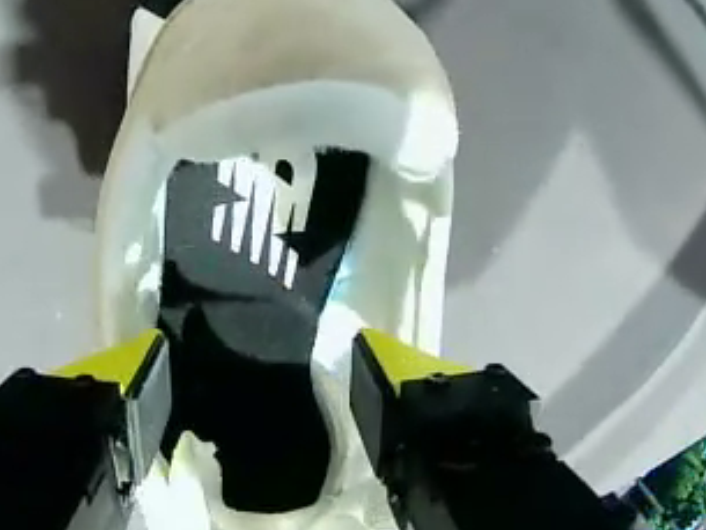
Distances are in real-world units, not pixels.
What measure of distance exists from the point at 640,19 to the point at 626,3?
0.01 metres

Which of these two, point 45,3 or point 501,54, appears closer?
point 45,3

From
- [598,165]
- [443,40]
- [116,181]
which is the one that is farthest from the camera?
[598,165]

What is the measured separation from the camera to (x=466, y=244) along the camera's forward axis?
0.23 m

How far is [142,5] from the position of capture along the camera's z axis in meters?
0.14

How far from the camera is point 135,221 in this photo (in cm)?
9.3

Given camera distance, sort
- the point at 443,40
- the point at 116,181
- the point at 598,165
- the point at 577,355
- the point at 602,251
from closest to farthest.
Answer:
the point at 116,181, the point at 443,40, the point at 598,165, the point at 602,251, the point at 577,355

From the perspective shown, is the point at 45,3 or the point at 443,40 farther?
the point at 443,40

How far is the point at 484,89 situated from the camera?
0.628ft

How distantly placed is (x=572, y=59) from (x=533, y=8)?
33mm

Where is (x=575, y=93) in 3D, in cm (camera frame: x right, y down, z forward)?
(10.9, -7.4, 20.7)

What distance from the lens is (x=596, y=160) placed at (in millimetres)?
230

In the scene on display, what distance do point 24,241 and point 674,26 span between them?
1.119 feet

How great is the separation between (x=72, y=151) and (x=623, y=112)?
0.26m

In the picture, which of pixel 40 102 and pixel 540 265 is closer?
pixel 40 102

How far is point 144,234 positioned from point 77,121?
89 millimetres

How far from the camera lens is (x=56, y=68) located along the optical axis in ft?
0.46

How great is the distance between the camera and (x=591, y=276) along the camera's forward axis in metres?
0.27

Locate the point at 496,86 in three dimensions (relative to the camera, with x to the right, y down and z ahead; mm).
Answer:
(63, -72, 192)

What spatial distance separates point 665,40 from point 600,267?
133 mm

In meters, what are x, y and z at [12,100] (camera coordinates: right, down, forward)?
(-0.122, -0.055, 0.139)

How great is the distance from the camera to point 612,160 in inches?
9.20

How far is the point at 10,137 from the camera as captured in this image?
14.5cm
